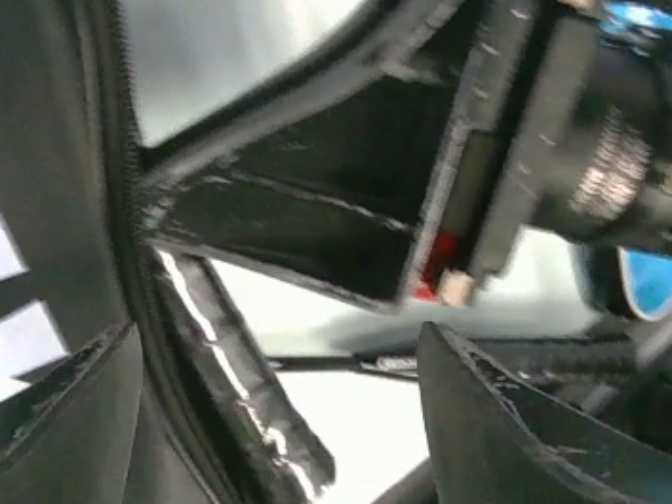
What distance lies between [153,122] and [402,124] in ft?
0.344

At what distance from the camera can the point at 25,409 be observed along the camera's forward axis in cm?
9.7

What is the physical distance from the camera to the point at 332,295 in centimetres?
19.6

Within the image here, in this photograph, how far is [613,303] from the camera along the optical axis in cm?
42.5

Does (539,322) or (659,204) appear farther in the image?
(539,322)

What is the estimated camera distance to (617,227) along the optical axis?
203 mm

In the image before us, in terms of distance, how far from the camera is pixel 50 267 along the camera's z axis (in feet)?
0.703

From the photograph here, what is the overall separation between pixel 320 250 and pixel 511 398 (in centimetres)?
9.3

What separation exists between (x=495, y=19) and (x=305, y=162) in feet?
0.181

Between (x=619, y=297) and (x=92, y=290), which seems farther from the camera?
(x=619, y=297)

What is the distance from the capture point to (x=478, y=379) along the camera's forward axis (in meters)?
0.115

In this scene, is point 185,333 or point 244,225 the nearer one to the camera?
point 244,225

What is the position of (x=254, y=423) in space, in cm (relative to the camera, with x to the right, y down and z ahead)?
(-2.9, 5.9, 25.4)

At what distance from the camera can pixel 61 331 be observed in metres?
0.218

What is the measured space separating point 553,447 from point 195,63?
0.666ft

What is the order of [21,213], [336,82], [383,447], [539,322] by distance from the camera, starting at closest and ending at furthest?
[336,82] < [21,213] < [383,447] < [539,322]

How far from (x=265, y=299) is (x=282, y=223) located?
0.099 m

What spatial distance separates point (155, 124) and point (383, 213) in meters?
0.102

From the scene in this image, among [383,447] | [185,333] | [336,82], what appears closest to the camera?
[336,82]

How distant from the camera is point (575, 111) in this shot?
18.2cm

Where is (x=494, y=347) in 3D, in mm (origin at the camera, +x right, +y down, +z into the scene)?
(73, 44, 348)

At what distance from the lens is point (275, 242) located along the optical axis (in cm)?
19.2

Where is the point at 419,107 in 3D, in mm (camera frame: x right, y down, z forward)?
(20, -34, 176)
